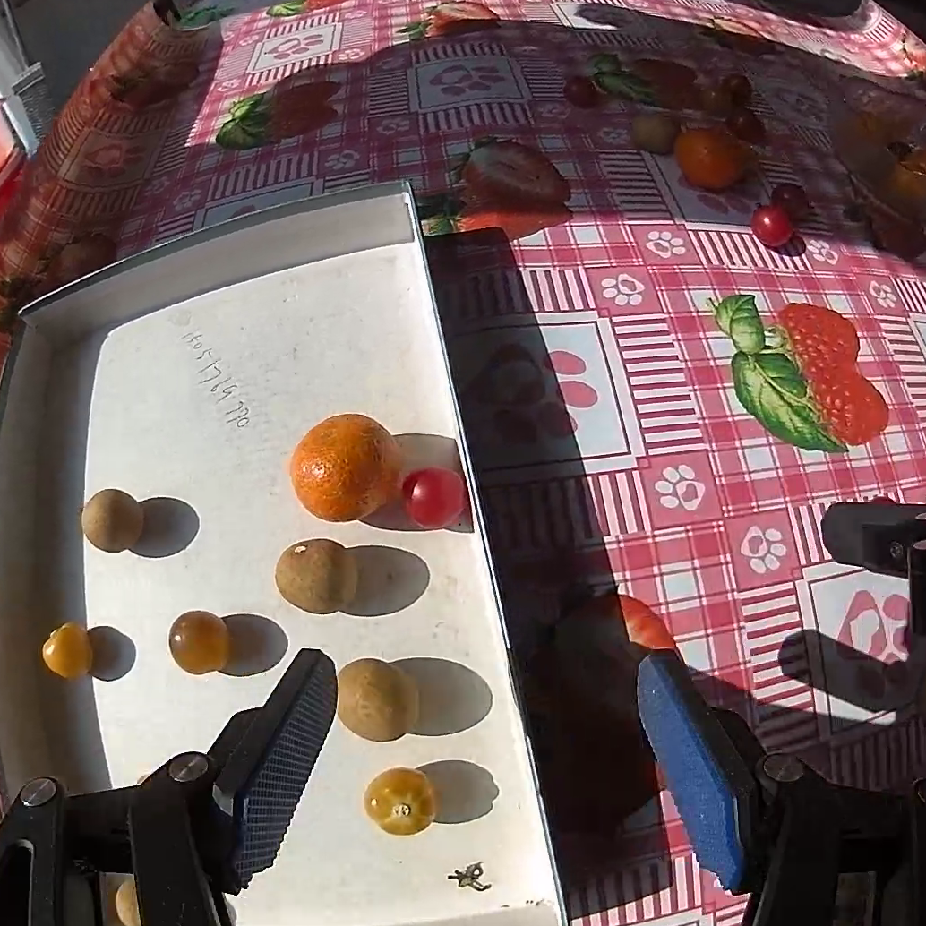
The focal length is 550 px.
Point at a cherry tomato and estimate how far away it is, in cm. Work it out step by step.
Position in the image: (434, 496)
Endpoints: (403, 503), (466, 492)
Size in the image = √((466 − 403)² + (503 − 492)²) = 64 px
True size ≈ 2.1 cm
Distance from the camera = focal length × true size ÷ size in the image = 550 × 2.1 ÷ 64 = 18.0 cm
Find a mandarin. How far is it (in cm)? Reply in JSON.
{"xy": [345, 467], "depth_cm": 16.7}
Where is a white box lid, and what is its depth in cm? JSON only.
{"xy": [34, 324], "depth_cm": 19.8}
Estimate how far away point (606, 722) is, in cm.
17.8
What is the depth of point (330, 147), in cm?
26.3
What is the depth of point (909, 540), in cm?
11.1
